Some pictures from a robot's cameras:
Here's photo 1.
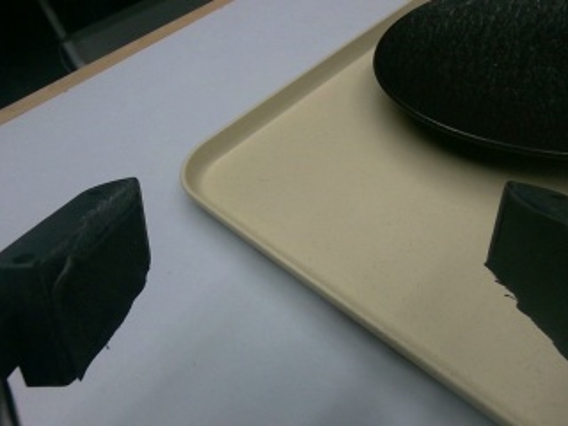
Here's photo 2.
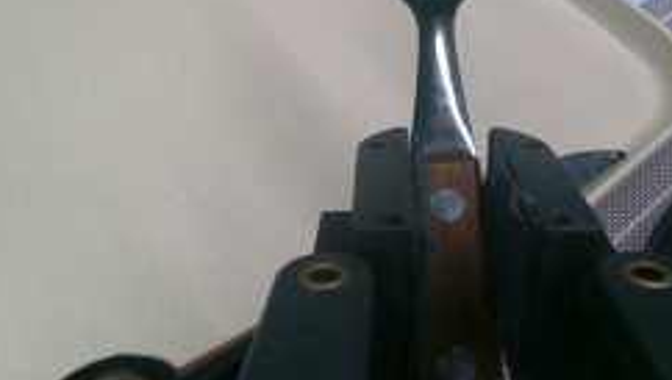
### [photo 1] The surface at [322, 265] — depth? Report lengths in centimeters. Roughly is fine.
17 centimetres

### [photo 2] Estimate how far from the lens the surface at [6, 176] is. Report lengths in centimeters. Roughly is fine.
18 centimetres

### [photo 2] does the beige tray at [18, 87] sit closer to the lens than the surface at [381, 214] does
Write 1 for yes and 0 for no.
0

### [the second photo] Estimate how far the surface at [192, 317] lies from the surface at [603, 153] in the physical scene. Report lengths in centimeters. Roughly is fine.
14 centimetres

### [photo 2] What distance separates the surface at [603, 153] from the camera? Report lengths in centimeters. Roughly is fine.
19 centimetres

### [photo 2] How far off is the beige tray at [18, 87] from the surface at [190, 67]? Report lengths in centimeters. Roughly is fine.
5 centimetres

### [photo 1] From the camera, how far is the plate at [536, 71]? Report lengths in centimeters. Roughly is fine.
23 centimetres

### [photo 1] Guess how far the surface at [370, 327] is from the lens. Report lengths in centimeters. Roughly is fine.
14 centimetres

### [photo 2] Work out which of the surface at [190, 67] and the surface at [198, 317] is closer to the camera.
the surface at [198, 317]

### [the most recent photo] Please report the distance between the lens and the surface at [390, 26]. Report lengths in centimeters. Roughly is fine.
22 centimetres

